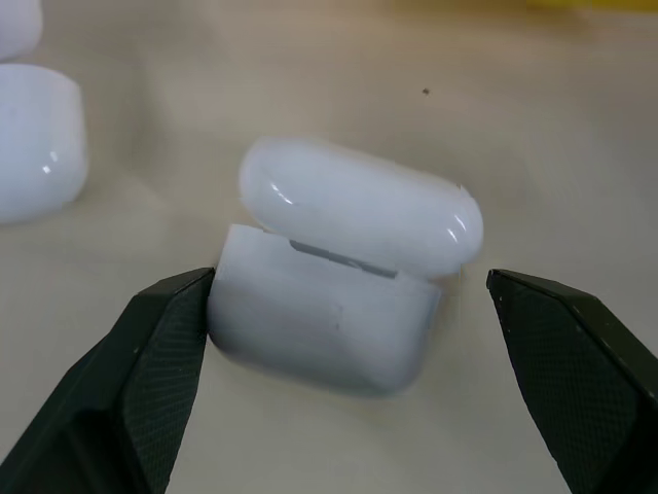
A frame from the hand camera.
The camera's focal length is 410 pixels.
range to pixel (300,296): 8.5 cm.
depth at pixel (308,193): 7.9 cm.
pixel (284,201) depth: 8.0 cm.
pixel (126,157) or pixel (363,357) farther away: Pixel (126,157).
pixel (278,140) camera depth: 8.3 cm.
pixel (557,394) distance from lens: 7.1 cm.
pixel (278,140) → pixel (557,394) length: 7.1 cm.
